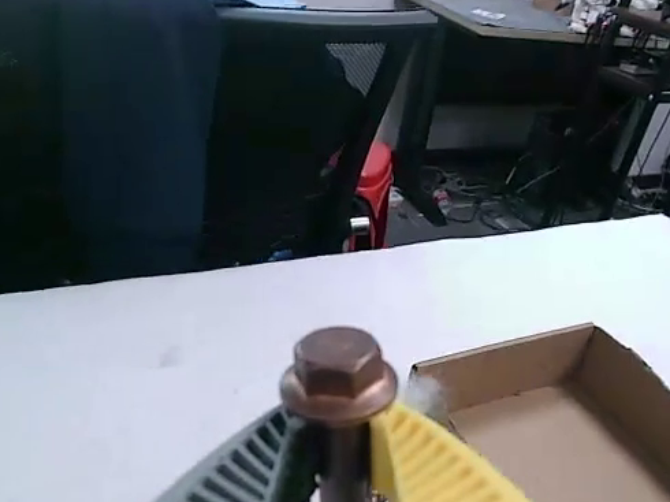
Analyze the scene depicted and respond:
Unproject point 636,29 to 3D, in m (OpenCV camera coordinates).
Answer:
(1.102, -0.809, 2.244)

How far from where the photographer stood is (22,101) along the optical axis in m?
0.52

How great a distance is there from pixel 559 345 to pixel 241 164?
403 millimetres

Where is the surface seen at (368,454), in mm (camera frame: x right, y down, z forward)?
(6, 38, 115)

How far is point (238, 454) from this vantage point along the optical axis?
10.1cm

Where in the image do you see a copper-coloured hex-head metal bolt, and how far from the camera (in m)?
(332, 374), 0.103 m

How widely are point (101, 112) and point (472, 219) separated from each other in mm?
2260

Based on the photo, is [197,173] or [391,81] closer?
[197,173]

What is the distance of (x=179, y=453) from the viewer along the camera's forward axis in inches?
14.20

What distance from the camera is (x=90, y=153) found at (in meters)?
0.50

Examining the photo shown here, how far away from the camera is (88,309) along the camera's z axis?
0.47m

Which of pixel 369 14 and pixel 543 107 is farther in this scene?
pixel 543 107

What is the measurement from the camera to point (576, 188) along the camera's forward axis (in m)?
2.81

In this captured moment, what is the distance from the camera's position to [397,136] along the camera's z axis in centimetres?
264.0

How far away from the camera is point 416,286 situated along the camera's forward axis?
53.7 centimetres

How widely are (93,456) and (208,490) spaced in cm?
29.7

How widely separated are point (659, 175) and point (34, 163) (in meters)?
3.29
